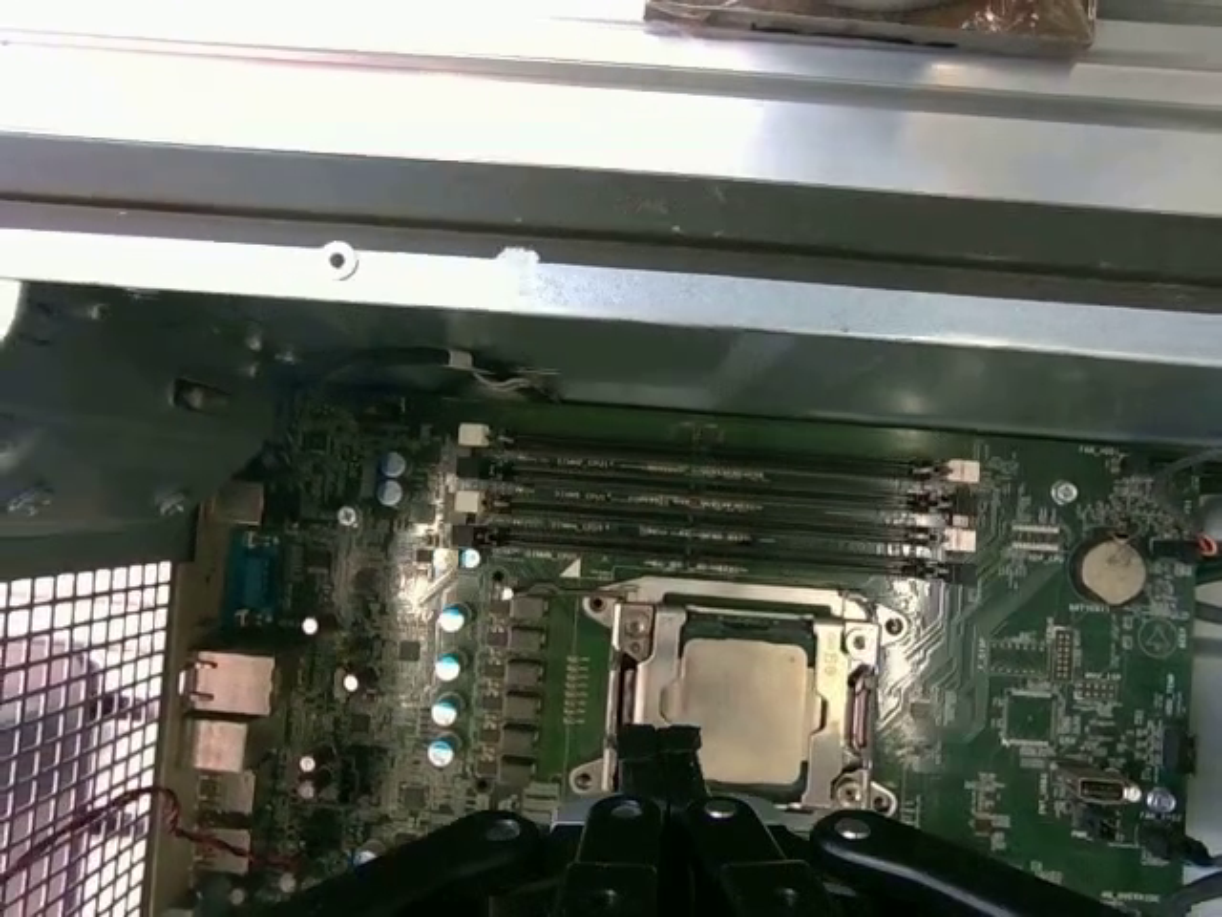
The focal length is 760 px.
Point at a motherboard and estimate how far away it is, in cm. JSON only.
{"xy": [927, 629], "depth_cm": 23.9}
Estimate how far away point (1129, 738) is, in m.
0.236
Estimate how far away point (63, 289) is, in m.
0.107
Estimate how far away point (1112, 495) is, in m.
0.240
